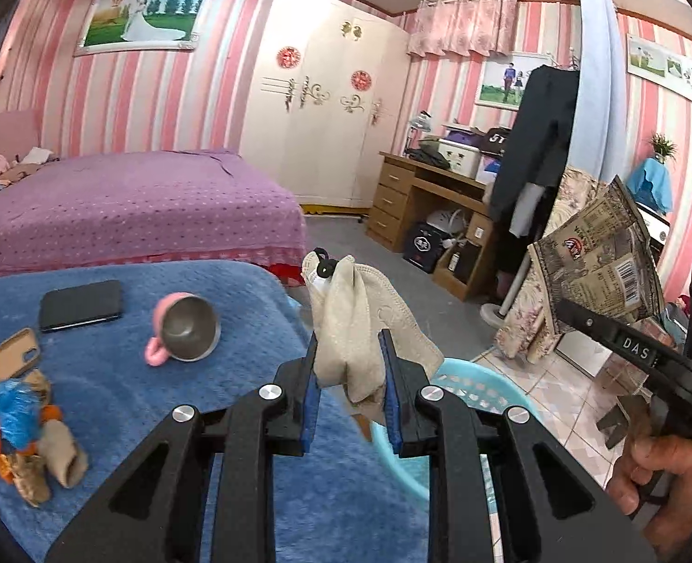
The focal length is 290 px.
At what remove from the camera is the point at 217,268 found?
0.464 meters

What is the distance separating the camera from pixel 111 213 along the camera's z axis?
2.334 ft

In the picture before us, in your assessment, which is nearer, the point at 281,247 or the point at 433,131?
the point at 281,247

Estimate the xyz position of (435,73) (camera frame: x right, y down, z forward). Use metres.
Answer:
(0.874, -2.022, 2.155)

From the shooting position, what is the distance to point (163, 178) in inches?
41.05

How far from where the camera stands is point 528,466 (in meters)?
0.045

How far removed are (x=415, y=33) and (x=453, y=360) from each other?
3.217m

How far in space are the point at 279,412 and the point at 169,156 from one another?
2.271 m

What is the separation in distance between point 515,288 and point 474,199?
1.954 feet

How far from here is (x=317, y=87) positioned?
2.059 m

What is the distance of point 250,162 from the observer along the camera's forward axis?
2.128 m

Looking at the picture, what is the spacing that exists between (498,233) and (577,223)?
155.8 cm

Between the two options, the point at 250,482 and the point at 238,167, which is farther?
the point at 238,167

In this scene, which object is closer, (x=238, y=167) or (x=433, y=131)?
(x=238, y=167)

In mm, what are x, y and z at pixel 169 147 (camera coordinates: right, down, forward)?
(-1694, -1248, 2132)

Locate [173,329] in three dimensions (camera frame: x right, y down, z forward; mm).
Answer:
(-220, 63, 315)

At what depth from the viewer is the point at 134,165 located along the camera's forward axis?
1.243 m

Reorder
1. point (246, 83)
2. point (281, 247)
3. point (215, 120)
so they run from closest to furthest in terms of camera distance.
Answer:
point (281, 247), point (246, 83), point (215, 120)

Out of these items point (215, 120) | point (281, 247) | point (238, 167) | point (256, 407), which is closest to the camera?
point (256, 407)

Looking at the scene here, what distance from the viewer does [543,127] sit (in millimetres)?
986

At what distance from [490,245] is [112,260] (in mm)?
1870

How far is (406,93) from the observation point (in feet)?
8.186

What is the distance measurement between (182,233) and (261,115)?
159.6 centimetres
